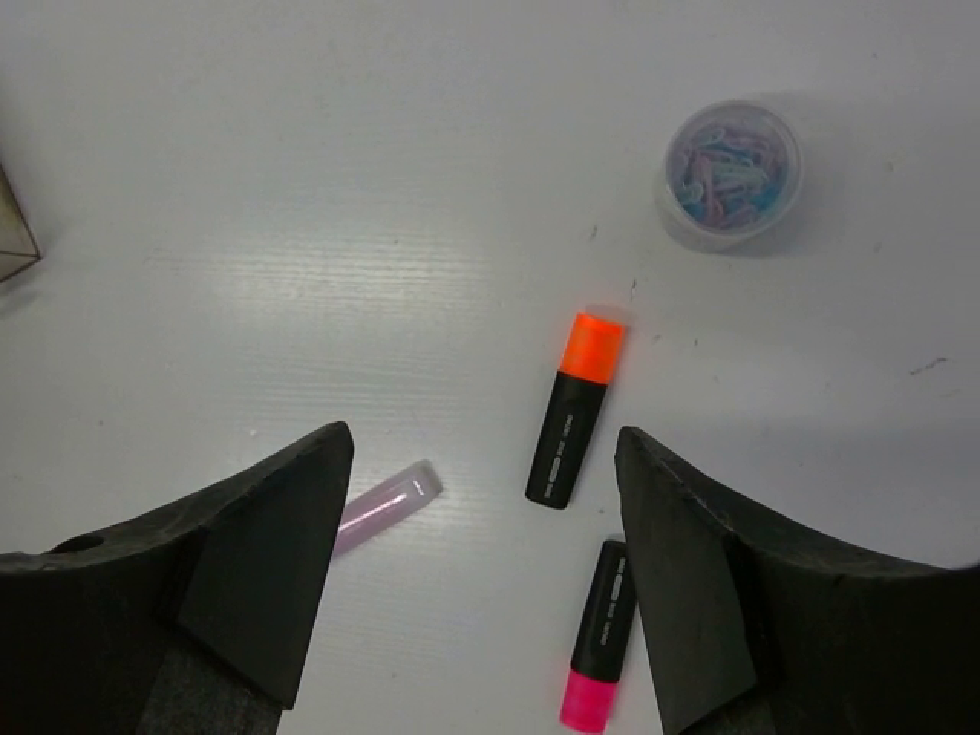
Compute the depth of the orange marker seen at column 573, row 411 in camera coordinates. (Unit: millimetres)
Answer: 315 millimetres
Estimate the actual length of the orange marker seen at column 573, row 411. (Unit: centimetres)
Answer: 10.5 centimetres
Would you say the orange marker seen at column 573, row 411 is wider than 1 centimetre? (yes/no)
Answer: yes
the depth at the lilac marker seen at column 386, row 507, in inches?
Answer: 13.8 inches
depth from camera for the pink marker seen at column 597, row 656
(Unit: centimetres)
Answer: 32.1 centimetres
